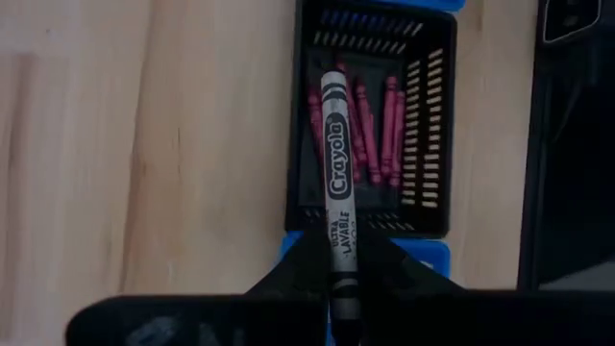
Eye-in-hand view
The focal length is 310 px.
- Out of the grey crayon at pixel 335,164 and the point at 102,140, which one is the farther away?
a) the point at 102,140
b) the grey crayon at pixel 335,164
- a
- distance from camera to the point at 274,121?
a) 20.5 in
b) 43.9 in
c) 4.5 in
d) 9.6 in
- d
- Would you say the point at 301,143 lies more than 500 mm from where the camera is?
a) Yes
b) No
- b
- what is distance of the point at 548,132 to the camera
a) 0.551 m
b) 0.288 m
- b
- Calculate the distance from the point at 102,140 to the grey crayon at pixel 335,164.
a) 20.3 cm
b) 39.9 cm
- a
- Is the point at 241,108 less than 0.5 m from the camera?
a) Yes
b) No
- a
